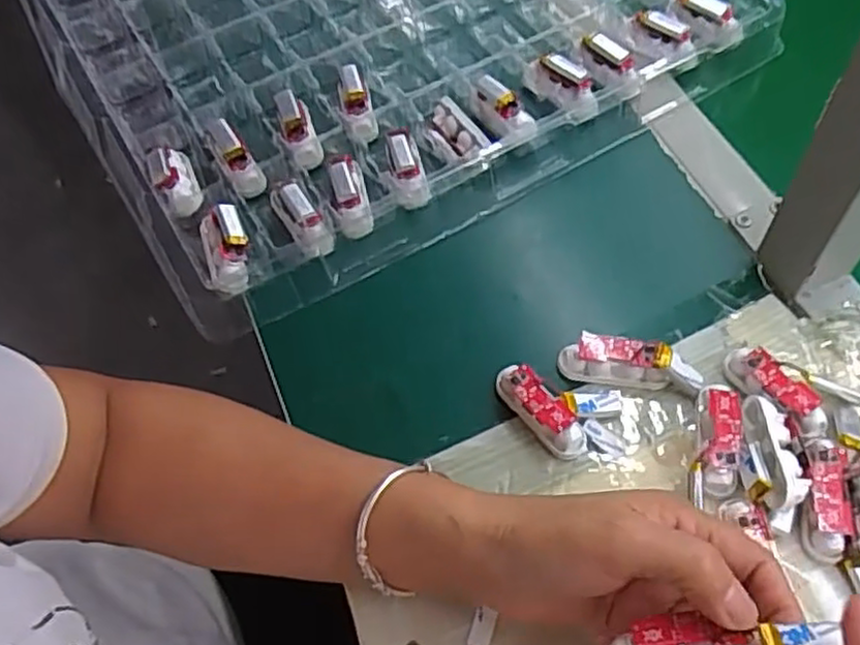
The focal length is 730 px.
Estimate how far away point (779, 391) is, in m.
0.385
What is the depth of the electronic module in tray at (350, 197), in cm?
47.2
